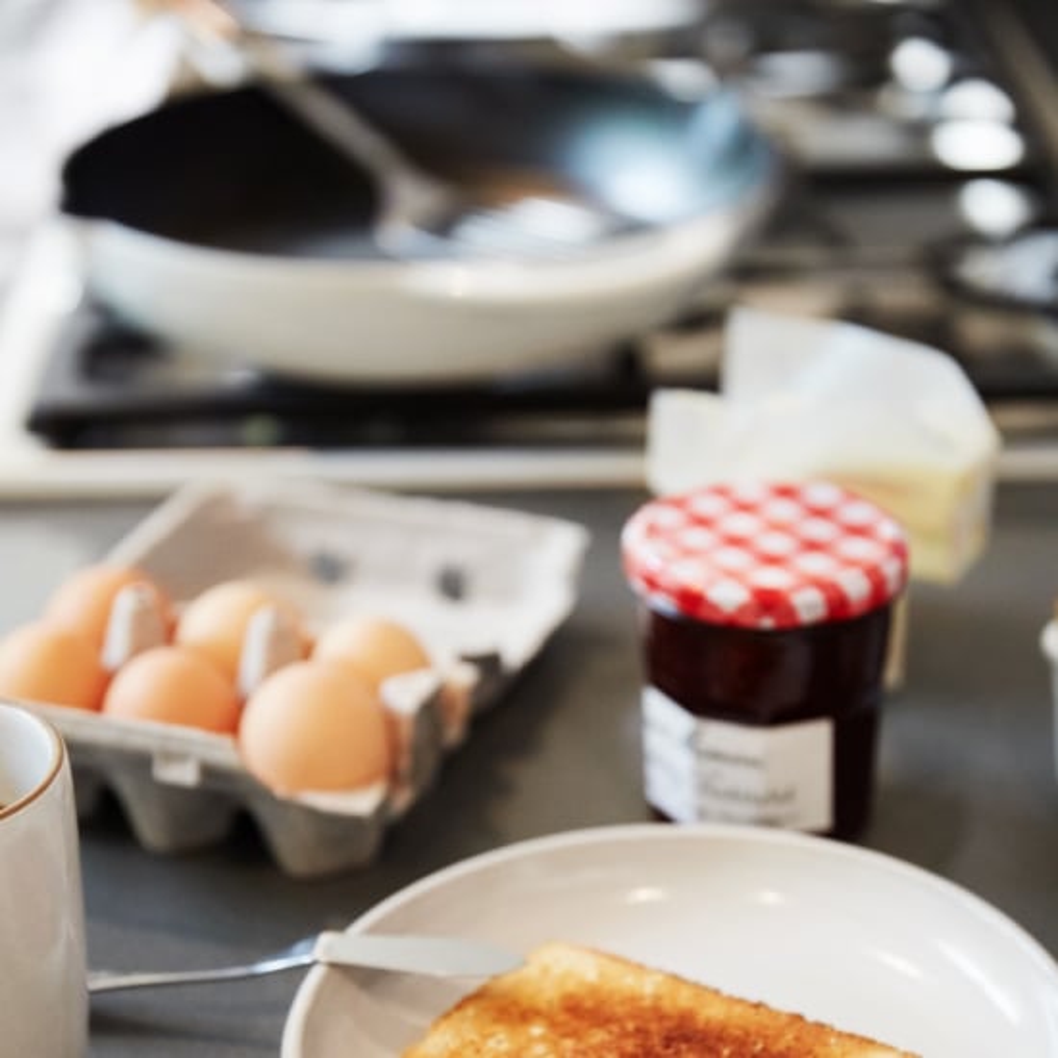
- What distance separates the red and white checkered jar lid at [764, 554] from the camera, in cm? Return JSON.
- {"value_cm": 83.6}
- For this image, is the camera closer to the wax paper wrapper or not, when compared with the spot at [156, 462]? Return JSON.
- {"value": true}
- If I drew a straight line from the cardboard egg carton at [329, 578] to the jam jar at [764, 653], how long would it be, in cm? Return JSON.
- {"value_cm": 20.7}
- Report the depth value at the jam jar. I need it in cm. Return JSON.
- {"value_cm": 81.6}
- How far into the scene is the cardboard egg carton, counting from the camera, in cm? Return JSON.
- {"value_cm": 97.9}
